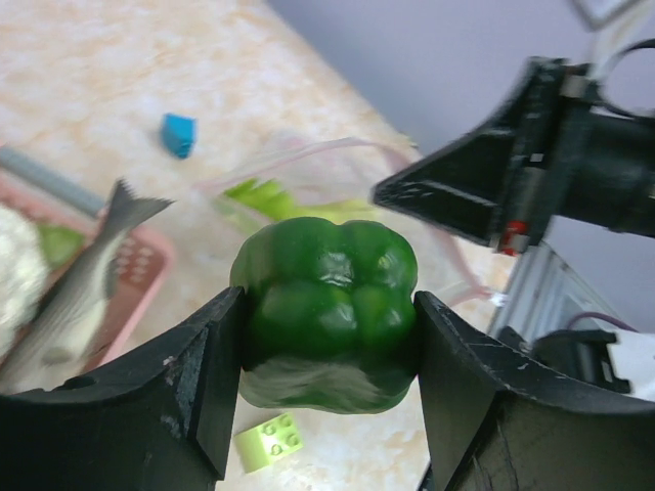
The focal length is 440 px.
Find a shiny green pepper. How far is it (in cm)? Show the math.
Pixel: (324, 273)
Edges: (250, 317), (414, 313)
Size in pixels = sqrt((414 - 250)^2 + (317 - 313)^2) = 164 px
Real size ≈ 4.6 cm
Depth = focal length * real size / size in pixels = 440 * 4.6 / 164 = 12.3 cm
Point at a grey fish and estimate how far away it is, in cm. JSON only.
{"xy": [47, 355], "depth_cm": 28.3}
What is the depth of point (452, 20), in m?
0.610
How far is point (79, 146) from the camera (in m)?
0.426
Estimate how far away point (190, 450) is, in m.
0.087
